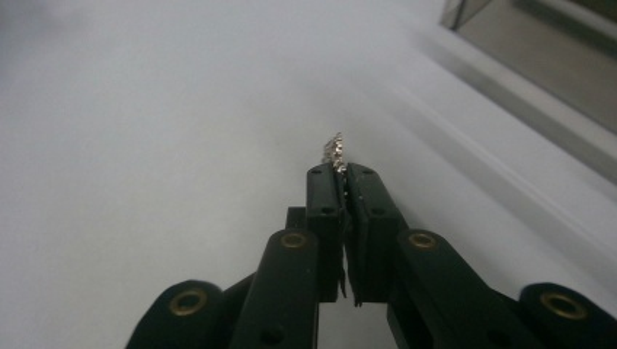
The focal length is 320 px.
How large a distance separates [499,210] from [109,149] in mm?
180

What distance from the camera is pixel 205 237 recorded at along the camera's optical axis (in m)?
0.133

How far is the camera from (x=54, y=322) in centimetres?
12.5

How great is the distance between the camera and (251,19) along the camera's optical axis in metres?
0.186

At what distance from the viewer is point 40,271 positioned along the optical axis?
5.27 inches

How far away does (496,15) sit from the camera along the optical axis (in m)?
0.170

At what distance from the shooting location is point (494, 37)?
0.164 m

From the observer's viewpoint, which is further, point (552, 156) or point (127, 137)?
point (127, 137)

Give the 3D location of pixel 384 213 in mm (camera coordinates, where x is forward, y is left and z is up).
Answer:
(77, -19, -9)

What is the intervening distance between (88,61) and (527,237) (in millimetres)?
240

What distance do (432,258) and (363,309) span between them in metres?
0.061

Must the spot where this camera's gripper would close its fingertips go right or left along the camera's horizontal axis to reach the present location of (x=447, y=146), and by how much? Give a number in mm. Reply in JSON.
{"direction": "right", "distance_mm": 53}

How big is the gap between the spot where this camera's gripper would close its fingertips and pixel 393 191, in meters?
0.035

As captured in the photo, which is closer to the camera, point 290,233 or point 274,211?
point 290,233

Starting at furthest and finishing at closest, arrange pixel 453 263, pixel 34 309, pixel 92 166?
pixel 92 166
pixel 34 309
pixel 453 263

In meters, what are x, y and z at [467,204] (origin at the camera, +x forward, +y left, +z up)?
(0.129, -0.065, -0.012)

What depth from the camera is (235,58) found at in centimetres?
17.4

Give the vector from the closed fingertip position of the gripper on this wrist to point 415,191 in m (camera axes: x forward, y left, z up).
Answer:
(0.021, -0.036, -0.001)

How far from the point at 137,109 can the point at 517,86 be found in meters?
0.190

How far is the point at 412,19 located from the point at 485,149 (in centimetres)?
8.5

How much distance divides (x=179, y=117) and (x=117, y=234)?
6.3 centimetres

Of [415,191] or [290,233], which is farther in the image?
[415,191]

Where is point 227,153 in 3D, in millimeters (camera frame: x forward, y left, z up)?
(149, 38, 10)

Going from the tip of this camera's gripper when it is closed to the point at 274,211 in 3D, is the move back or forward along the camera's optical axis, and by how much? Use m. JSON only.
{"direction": "forward", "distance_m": 0.023}

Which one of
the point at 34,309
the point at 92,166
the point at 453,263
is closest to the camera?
the point at 453,263

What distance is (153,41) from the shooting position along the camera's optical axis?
0.185 meters

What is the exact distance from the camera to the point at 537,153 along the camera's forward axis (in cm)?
13.5
